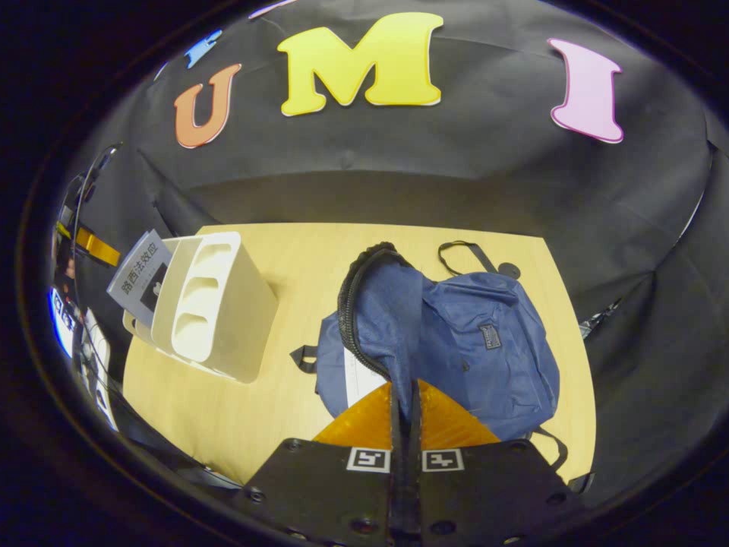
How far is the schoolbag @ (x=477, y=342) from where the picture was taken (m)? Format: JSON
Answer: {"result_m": 0.354}
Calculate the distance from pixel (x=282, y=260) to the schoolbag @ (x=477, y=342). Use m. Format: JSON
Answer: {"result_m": 0.515}
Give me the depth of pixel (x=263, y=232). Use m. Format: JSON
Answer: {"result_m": 0.767}
